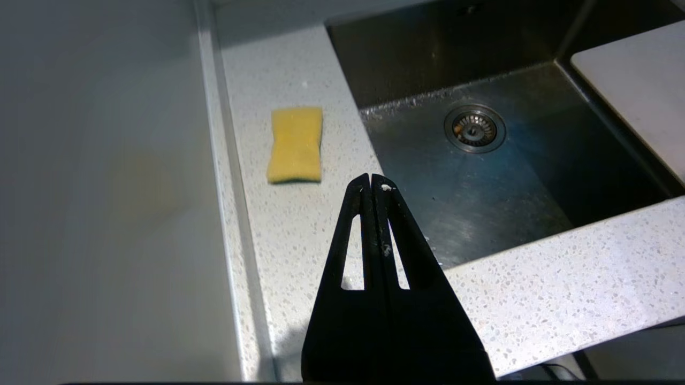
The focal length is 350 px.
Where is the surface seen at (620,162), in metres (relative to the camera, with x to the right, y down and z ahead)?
(0.487, -0.060, 0.610)

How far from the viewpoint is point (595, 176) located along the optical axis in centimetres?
60.9

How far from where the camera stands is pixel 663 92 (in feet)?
1.40

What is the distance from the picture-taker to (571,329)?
0.30m

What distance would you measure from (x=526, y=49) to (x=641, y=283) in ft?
1.77

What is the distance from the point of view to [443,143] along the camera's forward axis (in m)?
0.67

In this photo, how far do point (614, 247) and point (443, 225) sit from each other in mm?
280

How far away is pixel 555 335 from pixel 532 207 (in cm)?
34.2

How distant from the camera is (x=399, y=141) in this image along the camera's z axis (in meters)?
0.69

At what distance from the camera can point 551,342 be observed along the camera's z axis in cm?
30.1

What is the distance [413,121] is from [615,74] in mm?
329

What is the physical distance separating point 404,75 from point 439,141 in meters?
0.14

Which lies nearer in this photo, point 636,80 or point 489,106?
point 636,80

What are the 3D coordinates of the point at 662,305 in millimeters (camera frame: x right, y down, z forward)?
(286, 97, 312)

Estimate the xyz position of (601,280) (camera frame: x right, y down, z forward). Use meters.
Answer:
(0.240, 0.078, 0.323)

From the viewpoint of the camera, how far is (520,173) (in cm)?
63.2

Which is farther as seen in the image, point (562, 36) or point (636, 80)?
point (562, 36)

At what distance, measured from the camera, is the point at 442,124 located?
69.0 cm

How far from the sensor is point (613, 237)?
0.34 m

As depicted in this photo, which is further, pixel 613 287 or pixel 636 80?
pixel 636 80

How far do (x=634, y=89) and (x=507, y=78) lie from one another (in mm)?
318

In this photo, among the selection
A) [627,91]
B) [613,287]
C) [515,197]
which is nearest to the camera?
[613,287]

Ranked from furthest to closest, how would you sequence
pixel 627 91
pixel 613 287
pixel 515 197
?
pixel 515 197 → pixel 627 91 → pixel 613 287
